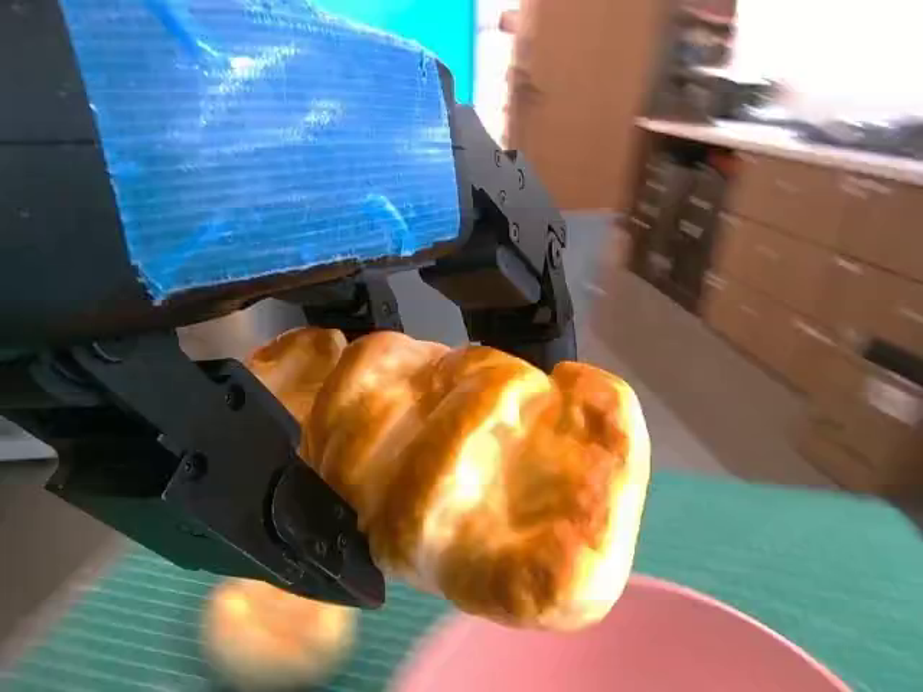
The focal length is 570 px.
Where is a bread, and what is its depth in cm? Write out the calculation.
Pixel: (267, 637)
Edge pixels: (202, 621), (338, 662)
Size in the image = √((338 - 202)² + (662 - 621)²) = 142 px
Actual size ≈ 7.5 cm
Depth = focal length × actual size / size in the image = 570 × 7.5 / 142 = 30.1 cm
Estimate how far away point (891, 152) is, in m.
1.940
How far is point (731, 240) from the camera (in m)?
2.448
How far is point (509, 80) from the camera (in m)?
3.604
